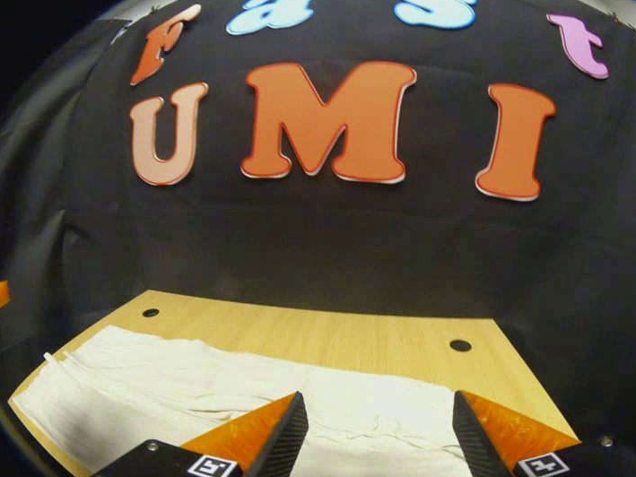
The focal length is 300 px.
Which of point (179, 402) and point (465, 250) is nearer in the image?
point (179, 402)

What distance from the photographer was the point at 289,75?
1.718 feet

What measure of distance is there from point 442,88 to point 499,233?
39.4cm

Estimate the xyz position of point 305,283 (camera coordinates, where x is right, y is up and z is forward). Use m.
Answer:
(-0.033, -0.127, 0.707)

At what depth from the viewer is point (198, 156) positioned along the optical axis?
638 millimetres

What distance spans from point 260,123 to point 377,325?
0.596 m

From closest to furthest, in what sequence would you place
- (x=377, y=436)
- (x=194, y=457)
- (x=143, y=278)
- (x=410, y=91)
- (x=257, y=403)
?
(x=194, y=457) < (x=377, y=436) < (x=257, y=403) < (x=410, y=91) < (x=143, y=278)

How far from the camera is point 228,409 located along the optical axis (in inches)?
14.15

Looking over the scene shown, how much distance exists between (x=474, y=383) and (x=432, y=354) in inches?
4.80

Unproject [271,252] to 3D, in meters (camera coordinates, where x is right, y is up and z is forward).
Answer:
(-0.115, -0.036, 0.694)

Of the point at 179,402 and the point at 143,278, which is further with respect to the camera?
the point at 143,278

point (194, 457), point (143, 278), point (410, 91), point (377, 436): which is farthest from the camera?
point (143, 278)

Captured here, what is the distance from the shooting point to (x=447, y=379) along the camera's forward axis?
16.79 inches

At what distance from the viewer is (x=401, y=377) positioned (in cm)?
43.9

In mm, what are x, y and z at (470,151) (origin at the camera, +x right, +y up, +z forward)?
(306, 221, 516)

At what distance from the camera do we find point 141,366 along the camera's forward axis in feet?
1.540

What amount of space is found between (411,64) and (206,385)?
812mm

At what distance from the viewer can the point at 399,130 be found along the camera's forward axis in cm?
53.5

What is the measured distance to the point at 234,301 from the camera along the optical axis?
2.556ft

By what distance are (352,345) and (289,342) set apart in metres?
0.138

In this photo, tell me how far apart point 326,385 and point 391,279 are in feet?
1.075

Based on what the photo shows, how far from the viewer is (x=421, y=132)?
20.84 inches

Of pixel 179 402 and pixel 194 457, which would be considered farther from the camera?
pixel 179 402
